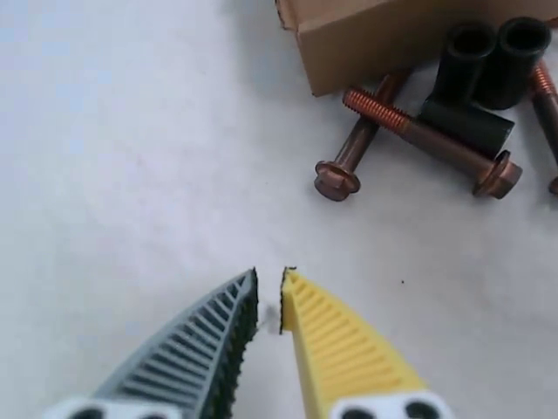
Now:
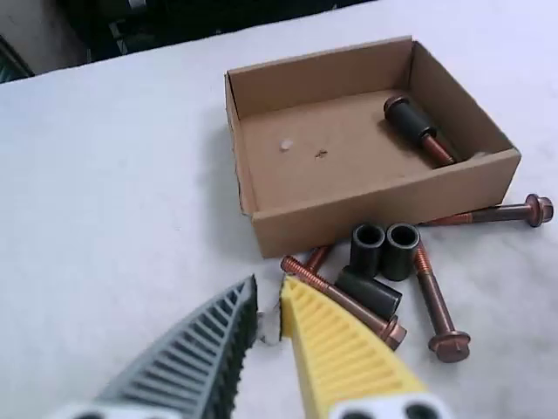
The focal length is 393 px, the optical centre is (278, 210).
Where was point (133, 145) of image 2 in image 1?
out of view
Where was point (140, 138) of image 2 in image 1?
out of view
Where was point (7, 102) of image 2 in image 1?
out of view
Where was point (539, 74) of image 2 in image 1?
out of view
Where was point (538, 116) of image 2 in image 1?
out of view
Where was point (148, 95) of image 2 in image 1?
out of view
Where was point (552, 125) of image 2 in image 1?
out of view
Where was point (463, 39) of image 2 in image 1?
out of view
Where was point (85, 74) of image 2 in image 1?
out of view
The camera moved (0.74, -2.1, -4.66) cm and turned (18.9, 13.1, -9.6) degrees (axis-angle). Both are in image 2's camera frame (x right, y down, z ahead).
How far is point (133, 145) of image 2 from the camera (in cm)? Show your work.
In image 1: out of view, so can't triangulate
Depth ≈ 34.4 cm
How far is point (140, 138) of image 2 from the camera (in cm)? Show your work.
In image 1: out of view, so can't triangulate
Depth ≈ 35.0 cm
